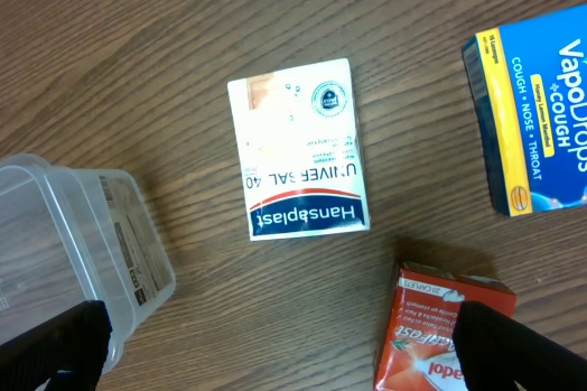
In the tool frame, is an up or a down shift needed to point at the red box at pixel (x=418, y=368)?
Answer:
down
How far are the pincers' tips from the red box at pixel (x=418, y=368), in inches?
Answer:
about 7.3 in
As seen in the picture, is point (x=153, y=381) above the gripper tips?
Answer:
no
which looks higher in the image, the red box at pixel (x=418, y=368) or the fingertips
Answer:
the fingertips
